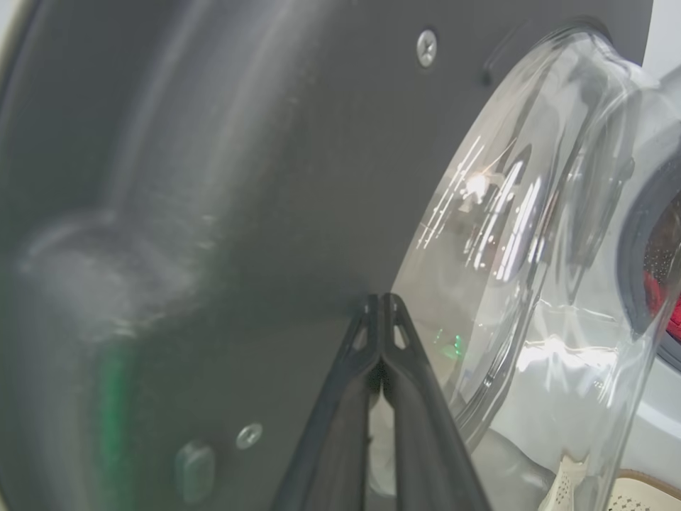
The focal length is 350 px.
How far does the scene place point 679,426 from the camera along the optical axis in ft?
1.249

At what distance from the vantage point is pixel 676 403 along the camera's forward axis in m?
0.382

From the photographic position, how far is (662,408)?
394 mm

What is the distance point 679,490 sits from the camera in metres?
0.390

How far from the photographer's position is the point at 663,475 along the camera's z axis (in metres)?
0.401

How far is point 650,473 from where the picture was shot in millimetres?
412
